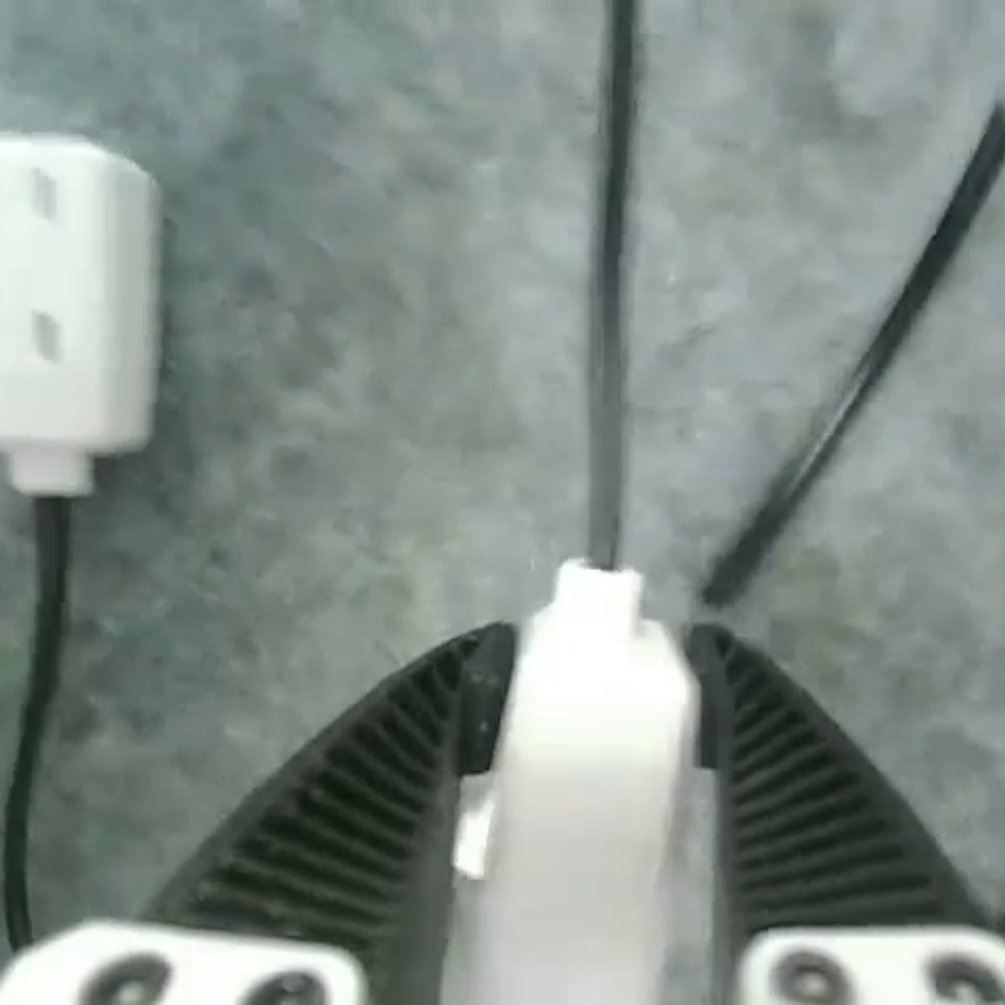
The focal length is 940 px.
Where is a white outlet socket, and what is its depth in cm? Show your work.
Pixel: (36, 283)
Opposite edges: (46, 135), (46, 447)
Apparent size = 447 - 135 = 312 px
Real size ≈ 4.9 cm
Depth = focal length * real size / apparent size = 940 * 4.9 / 312 = 14.8 cm
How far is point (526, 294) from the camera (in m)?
0.172
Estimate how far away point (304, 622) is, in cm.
17.5
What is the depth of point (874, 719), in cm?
18.2
